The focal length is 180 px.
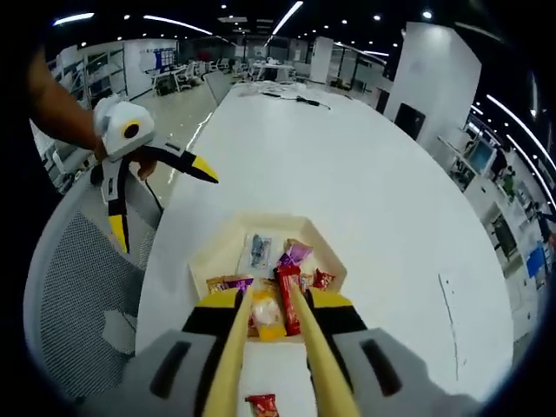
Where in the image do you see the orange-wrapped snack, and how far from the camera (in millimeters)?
[265,314], 189 millimeters

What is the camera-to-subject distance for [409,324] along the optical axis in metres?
0.204

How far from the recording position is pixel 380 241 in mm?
319

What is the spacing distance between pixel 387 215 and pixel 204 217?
1.307 feet

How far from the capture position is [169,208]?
1.053 feet

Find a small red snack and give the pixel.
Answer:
(261, 404)

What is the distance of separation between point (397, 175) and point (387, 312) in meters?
0.455

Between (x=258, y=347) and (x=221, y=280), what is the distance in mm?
107

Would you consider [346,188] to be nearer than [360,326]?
No

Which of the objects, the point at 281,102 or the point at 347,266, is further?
the point at 281,102

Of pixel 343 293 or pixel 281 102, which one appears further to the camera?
pixel 281 102

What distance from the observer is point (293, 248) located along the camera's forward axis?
26.8 centimetres

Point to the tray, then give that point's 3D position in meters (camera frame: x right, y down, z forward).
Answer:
[208, 253], at (-0.096, 0.062, 0.249)

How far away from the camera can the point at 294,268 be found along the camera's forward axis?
0.240 metres

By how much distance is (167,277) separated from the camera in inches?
9.13

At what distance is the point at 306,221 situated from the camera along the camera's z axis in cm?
29.6

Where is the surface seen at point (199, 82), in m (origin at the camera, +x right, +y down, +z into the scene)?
(-2.368, -4.009, 4.312)

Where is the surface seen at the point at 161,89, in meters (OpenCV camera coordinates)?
(-3.347, -3.567, 3.694)

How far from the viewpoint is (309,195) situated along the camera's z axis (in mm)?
386

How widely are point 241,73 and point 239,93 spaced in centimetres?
502.5
